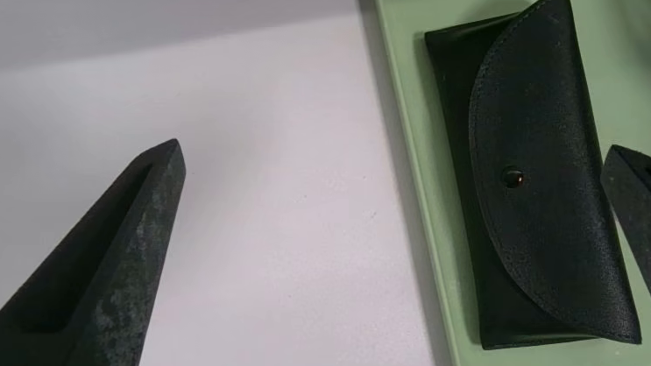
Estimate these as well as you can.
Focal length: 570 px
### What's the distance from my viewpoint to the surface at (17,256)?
About 10.8in from the camera.

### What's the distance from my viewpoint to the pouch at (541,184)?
About 10.2in from the camera.

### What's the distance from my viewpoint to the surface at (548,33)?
About 10.4in from the camera.

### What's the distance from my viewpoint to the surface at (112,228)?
About 3.8in from the camera.

